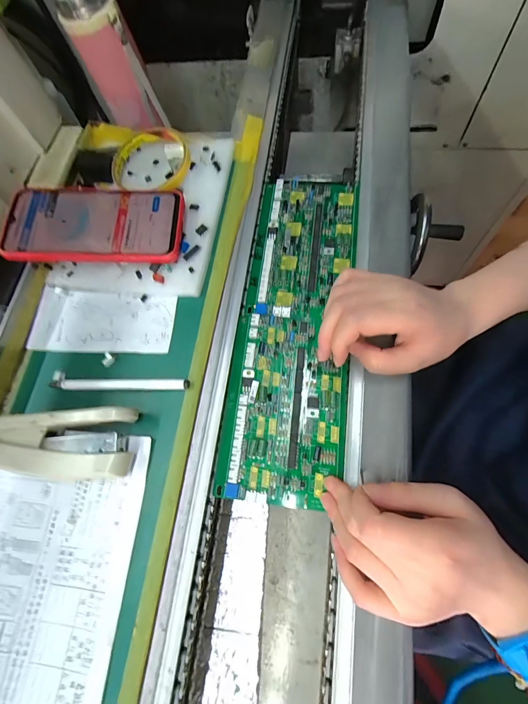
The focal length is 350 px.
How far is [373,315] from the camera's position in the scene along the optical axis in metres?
0.231

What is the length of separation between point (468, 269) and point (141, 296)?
3.079ft

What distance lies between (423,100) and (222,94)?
0.331 m

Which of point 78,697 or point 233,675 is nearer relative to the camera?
point 78,697

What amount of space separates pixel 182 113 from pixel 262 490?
684 millimetres

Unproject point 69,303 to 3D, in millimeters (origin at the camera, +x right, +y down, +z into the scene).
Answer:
(-190, -47, 338)

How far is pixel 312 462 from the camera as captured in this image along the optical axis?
268 mm

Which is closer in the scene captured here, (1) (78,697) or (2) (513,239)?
(1) (78,697)

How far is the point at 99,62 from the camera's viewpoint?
394 mm

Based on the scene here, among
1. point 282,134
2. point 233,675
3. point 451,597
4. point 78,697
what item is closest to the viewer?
point 451,597

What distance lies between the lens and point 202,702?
301 mm

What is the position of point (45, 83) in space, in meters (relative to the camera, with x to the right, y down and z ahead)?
(-0.303, -0.372, 0.481)

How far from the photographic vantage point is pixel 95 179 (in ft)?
1.197

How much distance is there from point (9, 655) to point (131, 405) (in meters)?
0.182

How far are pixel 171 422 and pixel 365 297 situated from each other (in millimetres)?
179

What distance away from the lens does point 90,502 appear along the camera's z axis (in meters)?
0.268

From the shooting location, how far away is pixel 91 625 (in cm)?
23.5

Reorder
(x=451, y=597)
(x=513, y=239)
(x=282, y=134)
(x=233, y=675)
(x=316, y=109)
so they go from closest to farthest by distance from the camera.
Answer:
(x=451, y=597) < (x=233, y=675) < (x=282, y=134) < (x=316, y=109) < (x=513, y=239)

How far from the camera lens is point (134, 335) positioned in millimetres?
315

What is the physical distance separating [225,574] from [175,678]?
0.104m

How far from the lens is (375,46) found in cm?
47.7

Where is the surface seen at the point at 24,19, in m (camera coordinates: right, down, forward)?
(-0.346, -0.480, 0.500)
